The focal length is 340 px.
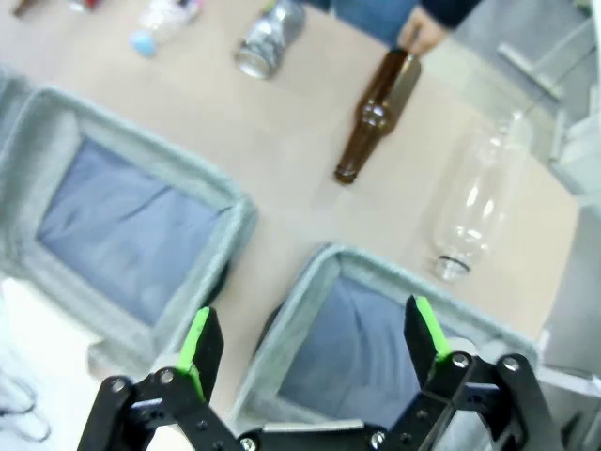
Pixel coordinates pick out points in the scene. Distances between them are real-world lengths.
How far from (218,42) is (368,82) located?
212mm

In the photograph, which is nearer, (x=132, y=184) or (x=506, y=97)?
(x=132, y=184)

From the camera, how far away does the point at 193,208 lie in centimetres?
37.9

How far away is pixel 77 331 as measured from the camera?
0.984 feet

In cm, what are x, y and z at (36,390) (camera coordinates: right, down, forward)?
(-36.5, 21.8, 33.1)

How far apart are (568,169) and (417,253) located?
1.582 meters

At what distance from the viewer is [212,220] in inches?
14.89

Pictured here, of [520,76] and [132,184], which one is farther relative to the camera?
[520,76]

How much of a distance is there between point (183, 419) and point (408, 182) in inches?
15.30

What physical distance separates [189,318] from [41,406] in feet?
1.047

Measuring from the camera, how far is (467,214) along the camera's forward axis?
0.416 meters

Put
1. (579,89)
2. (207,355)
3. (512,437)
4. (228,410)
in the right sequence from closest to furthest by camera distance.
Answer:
(512,437)
(207,355)
(228,410)
(579,89)

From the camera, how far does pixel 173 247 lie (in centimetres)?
37.3

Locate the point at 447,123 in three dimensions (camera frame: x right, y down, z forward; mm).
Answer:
(202, -150, 427)

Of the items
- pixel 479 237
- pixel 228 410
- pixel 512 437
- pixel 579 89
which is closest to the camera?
pixel 512 437

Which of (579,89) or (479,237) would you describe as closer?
(479,237)

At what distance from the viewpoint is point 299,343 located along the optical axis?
1.227 ft

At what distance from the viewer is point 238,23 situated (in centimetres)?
41.5

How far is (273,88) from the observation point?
0.409m

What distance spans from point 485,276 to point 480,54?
1604 mm

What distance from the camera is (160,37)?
38.3 centimetres

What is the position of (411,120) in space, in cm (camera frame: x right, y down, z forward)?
(14.7, -14.8, 42.1)

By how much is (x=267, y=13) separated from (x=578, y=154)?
5.414 ft
